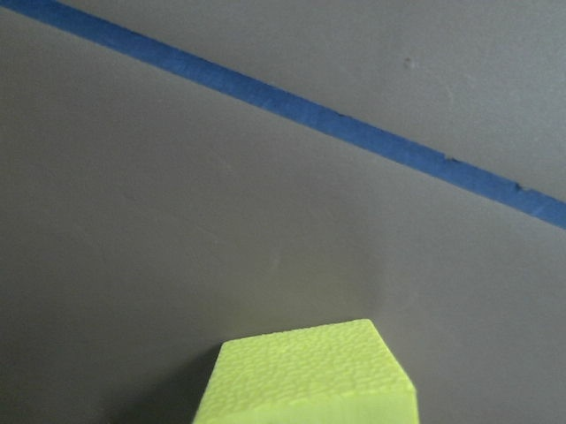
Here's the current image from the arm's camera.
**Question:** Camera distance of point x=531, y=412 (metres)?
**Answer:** 0.167 metres

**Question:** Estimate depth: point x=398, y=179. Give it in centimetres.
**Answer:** 16.3 centimetres

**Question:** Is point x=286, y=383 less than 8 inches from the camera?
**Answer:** yes

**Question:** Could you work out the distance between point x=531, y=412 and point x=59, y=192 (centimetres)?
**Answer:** 21.2 centimetres

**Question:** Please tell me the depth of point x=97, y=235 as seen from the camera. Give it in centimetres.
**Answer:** 16.6 centimetres

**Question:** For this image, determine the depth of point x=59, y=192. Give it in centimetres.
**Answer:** 16.6 centimetres

